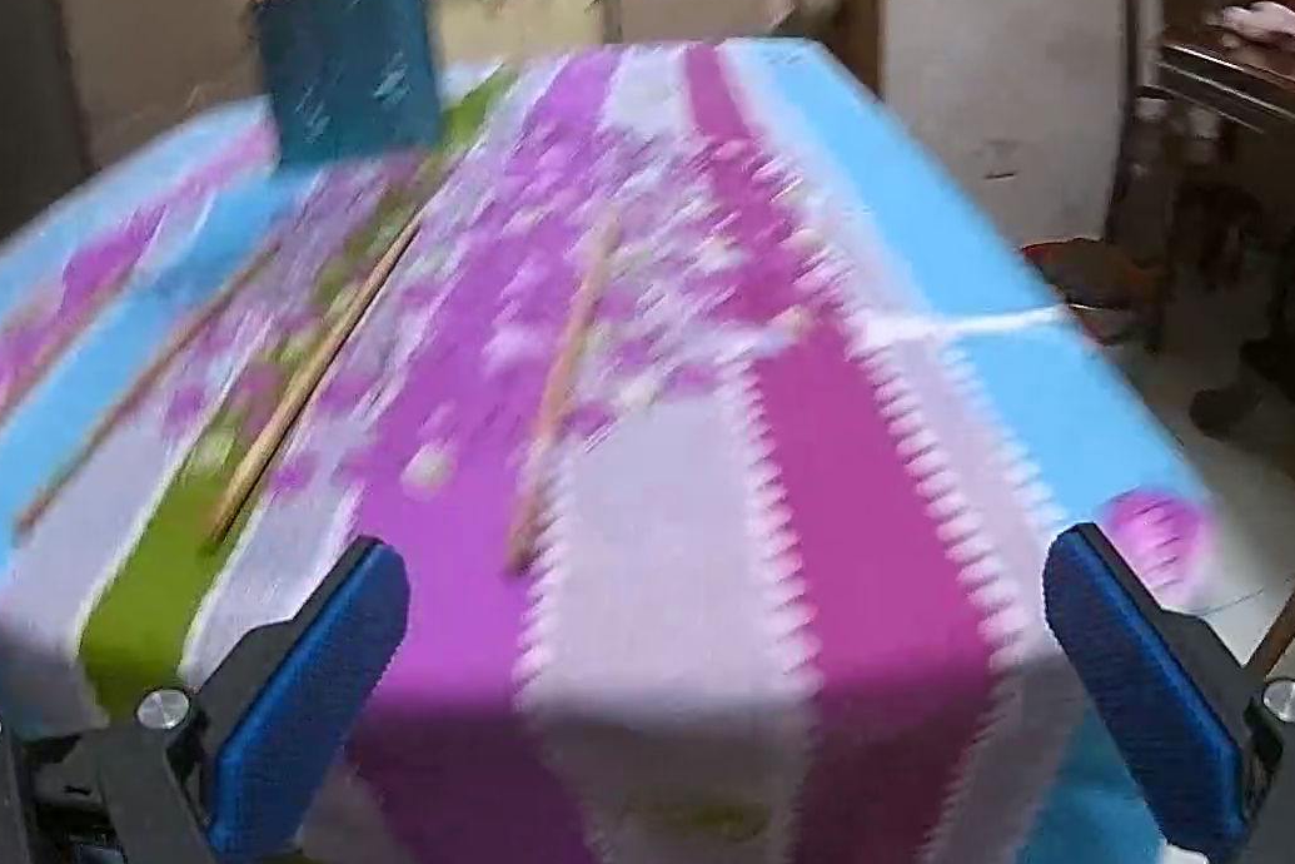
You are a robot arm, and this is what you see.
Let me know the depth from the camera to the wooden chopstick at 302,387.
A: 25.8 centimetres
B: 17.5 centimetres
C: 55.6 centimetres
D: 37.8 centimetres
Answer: A
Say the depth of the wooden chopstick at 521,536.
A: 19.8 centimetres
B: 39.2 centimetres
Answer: A
